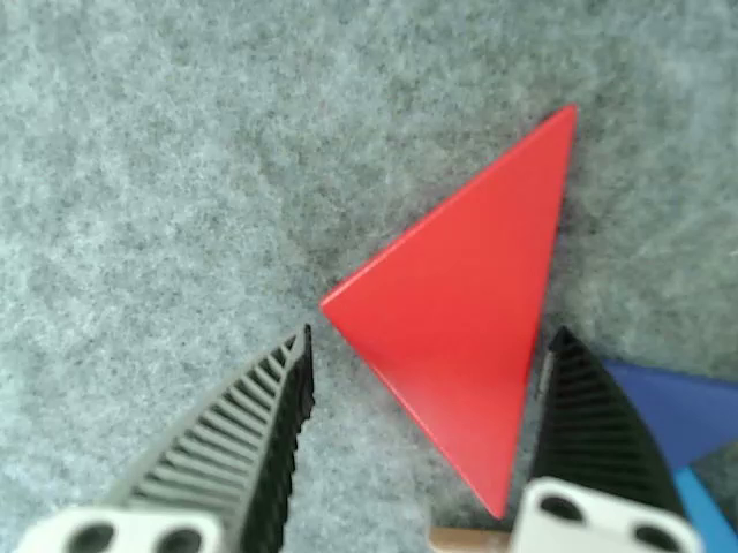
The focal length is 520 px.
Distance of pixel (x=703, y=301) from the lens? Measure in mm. 118mm.
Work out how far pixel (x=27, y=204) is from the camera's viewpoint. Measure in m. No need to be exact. 0.13m.
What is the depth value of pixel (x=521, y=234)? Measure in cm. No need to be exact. 11cm.
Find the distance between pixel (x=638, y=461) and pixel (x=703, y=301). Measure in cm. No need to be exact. 5cm.
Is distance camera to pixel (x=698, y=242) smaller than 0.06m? No.
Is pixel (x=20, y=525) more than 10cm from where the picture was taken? Yes.
